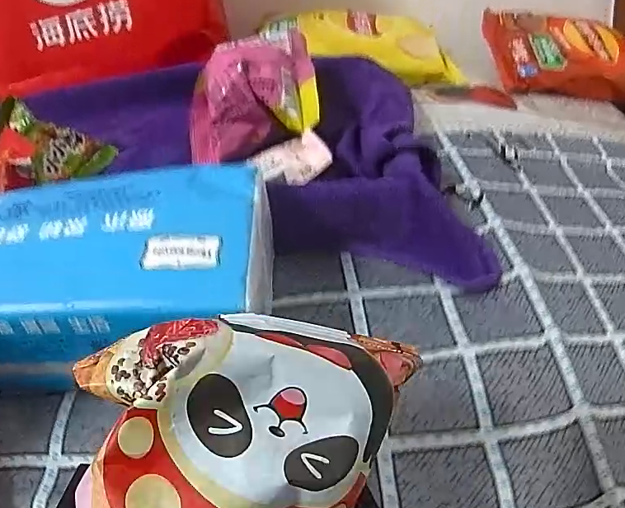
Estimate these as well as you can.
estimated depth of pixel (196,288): 16.2cm
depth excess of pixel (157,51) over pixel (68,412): 21.2cm
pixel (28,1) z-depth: 35.4cm
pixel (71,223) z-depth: 18.7cm
